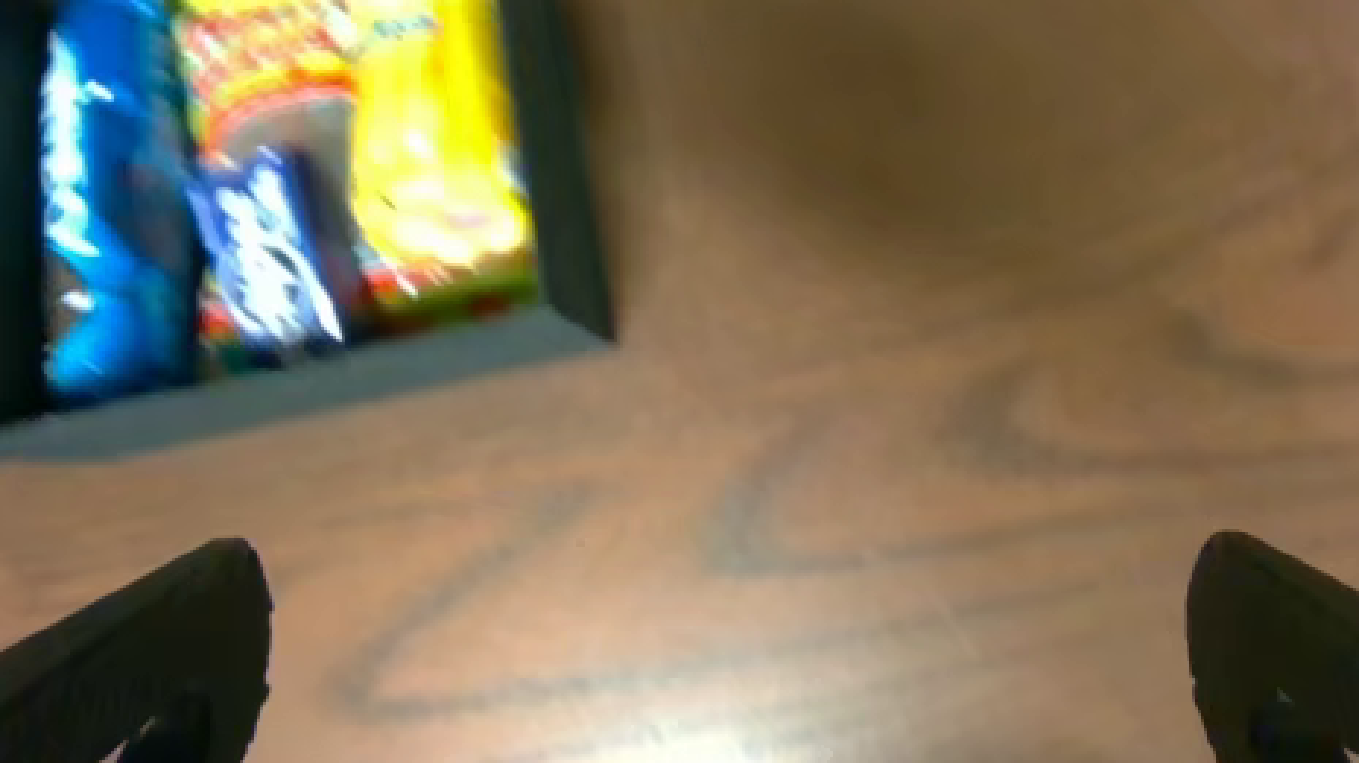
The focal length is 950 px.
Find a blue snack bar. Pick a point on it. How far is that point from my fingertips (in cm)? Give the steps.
Where the fingertips would meet: at (714, 612), depth ≈ 9.5 cm
Blue snack bar: at (246, 200), depth ≈ 30.6 cm
Ahead = object depth - fingertip depth = 30.6 - 9.5 = 21.1 cm
Right of the fingertips ≈ -15.2 cm
Down from the fingertips ≈ -5.5 cm
Straight-line distance = √(ahead² + right² + down²) = √(21.1² + (-15.2)² + (-5.5)²) = 26.6 cm
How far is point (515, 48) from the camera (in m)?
0.293
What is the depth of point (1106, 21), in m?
0.347
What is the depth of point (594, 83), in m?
0.364
